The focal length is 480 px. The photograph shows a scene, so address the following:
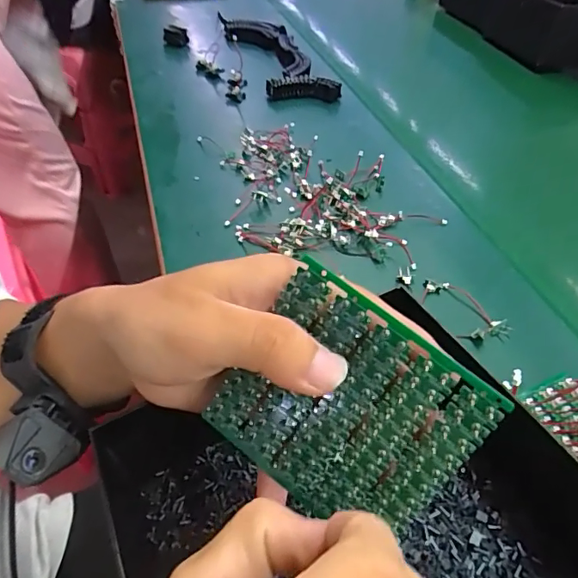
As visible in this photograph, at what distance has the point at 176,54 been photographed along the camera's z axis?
2.548ft

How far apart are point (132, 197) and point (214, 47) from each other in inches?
42.79

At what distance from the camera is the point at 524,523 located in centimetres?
23.2

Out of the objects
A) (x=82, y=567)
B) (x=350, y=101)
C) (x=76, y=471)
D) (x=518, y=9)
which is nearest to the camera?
(x=82, y=567)

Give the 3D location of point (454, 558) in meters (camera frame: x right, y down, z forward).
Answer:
(0.075, 0.123, 0.219)

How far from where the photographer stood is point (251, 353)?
0.545ft

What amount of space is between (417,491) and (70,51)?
1699 mm

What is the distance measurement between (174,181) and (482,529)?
0.42 m

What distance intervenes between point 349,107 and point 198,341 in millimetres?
580

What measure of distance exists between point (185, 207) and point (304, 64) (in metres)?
0.34

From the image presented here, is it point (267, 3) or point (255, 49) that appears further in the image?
point (267, 3)

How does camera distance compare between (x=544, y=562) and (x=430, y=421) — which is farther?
(x=544, y=562)

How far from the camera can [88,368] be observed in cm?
23.1

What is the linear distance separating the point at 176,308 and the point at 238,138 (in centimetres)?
44.0

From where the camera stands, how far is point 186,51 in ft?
2.59

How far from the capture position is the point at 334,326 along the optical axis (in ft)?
0.59

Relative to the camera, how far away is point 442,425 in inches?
6.67

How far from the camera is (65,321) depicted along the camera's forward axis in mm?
227

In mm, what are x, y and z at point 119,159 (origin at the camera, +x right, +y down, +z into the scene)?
(-580, -444, 1654)

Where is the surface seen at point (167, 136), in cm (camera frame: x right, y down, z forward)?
(-14.6, -18.3, 57.7)

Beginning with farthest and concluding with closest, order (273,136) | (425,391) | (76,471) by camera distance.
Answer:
1. (273,136)
2. (76,471)
3. (425,391)

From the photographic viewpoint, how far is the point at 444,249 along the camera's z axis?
1.628 ft

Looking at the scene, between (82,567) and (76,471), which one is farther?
(76,471)
